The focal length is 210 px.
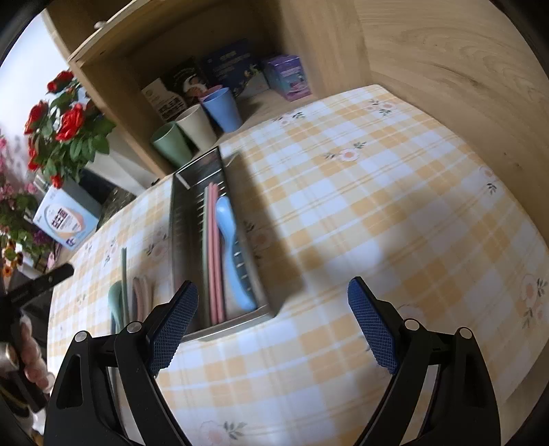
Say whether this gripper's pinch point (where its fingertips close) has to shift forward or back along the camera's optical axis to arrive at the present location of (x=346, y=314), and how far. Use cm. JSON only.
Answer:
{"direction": "forward", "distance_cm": 3.6}

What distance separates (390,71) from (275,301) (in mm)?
464

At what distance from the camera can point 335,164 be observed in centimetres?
26.7

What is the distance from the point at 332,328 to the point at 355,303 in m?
0.077

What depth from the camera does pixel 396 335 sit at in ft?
0.205

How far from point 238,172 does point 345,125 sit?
0.196 m

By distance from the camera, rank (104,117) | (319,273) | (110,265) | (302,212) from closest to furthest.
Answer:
(319,273), (302,212), (104,117), (110,265)

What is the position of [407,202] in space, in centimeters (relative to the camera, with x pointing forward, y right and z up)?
(19.9, 15.1, 2.9)

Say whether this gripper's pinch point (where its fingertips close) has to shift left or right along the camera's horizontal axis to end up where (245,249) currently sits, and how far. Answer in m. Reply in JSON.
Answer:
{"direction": "left", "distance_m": 0.023}

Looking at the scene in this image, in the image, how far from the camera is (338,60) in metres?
0.323

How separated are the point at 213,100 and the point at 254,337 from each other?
18.06 inches

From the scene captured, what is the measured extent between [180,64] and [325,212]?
1.786 feet

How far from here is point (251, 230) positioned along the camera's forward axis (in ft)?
0.834

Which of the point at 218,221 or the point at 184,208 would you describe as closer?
the point at 218,221

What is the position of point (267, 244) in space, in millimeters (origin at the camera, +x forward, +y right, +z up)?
(235, -4, -18)

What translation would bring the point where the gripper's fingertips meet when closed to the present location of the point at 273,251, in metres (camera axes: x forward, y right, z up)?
(0.097, 0.002, 0.011)

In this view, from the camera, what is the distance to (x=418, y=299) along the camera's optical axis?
145mm

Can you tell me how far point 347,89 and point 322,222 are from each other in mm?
358

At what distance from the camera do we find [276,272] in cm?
21.3

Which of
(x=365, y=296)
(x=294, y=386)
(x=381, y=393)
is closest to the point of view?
(x=365, y=296)

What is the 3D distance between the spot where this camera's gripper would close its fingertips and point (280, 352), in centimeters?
8.2

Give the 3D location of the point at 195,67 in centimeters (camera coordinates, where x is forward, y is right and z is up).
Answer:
(42.2, -20.3, 43.3)

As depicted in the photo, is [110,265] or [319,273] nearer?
[319,273]

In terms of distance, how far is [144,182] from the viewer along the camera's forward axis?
0.463 m

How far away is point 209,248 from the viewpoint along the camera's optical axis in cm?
25.5

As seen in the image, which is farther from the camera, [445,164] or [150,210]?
[150,210]

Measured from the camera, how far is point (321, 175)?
0.867 feet
